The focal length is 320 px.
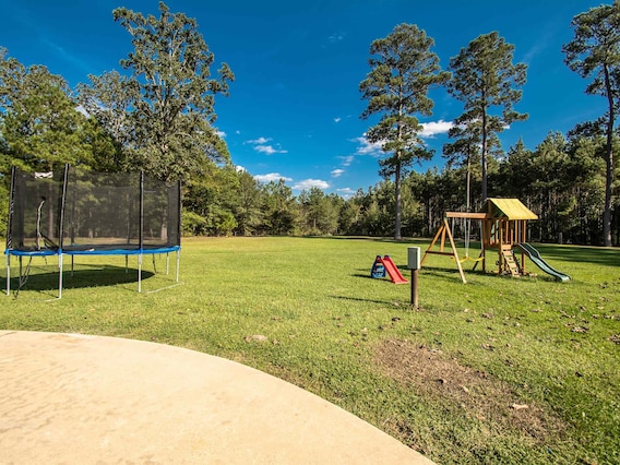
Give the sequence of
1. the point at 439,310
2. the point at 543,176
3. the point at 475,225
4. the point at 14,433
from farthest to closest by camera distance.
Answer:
the point at 475,225, the point at 543,176, the point at 439,310, the point at 14,433

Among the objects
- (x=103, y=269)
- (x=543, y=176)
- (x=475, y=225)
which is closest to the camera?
(x=103, y=269)

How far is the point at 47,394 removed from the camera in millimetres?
2272

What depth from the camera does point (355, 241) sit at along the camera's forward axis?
26.4 m

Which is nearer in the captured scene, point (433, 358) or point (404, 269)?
point (433, 358)

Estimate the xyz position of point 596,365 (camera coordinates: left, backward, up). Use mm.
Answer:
(-2708, -3052, -1254)

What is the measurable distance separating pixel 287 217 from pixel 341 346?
5104cm

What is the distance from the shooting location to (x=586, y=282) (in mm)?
7592

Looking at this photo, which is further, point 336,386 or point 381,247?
point 381,247

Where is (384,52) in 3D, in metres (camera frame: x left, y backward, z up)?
(-6.32, -27.08, 15.20)

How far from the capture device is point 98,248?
21.3 ft

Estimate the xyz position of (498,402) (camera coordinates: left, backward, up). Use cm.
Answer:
(-139, -237, -125)

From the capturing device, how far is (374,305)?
530 centimetres

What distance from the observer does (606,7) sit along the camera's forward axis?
20533 millimetres

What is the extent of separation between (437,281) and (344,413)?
6.34m

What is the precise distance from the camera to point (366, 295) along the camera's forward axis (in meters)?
6.03

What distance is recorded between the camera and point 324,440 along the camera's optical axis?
1848 millimetres

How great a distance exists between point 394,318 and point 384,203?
59.9 metres

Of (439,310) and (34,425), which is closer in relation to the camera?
(34,425)

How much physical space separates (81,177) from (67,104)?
2431 cm

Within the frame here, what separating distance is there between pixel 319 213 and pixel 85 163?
140 ft

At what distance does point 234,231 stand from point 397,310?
46544 mm

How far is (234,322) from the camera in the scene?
13.9 feet
